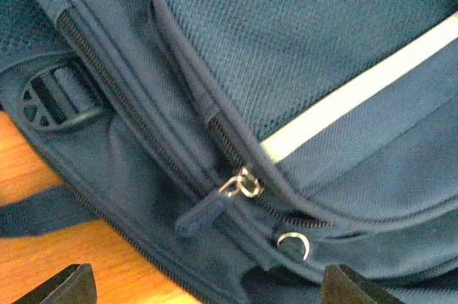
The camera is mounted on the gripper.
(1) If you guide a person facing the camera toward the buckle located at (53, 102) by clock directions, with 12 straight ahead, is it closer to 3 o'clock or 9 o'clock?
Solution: 3 o'clock
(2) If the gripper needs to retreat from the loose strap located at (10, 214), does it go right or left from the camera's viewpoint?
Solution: right
